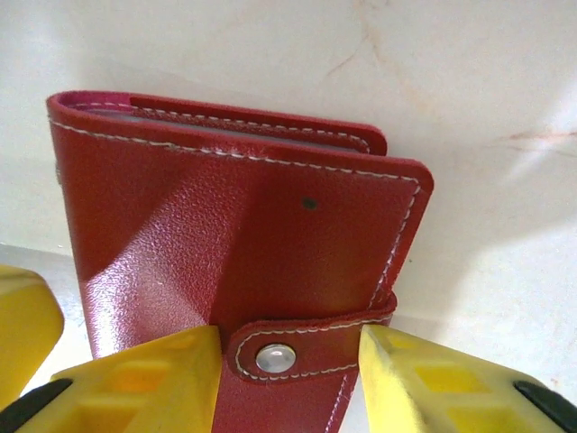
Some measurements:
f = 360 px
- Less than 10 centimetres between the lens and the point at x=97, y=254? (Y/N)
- Y
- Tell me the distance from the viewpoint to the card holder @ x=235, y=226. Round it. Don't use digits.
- Seven centimetres
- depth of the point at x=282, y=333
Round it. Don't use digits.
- Eight centimetres
